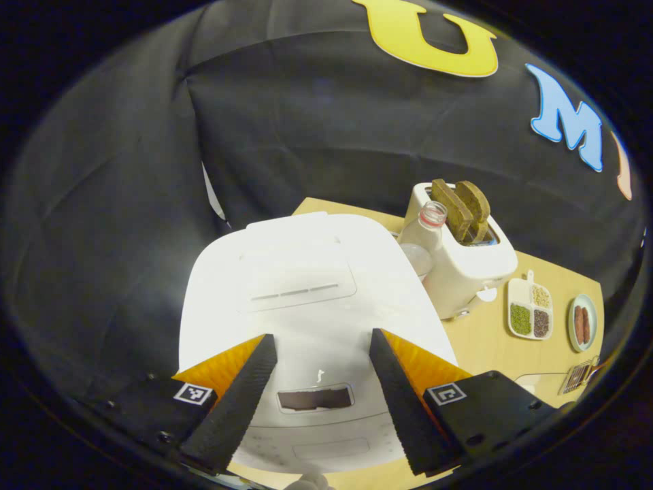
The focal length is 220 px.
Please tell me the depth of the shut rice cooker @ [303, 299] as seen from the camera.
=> 181 mm
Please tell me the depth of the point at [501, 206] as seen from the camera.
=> 445 mm
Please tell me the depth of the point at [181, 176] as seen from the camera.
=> 534 mm
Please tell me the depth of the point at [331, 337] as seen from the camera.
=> 154 mm
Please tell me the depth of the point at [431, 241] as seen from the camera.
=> 254 mm
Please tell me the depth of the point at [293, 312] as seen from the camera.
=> 172 mm
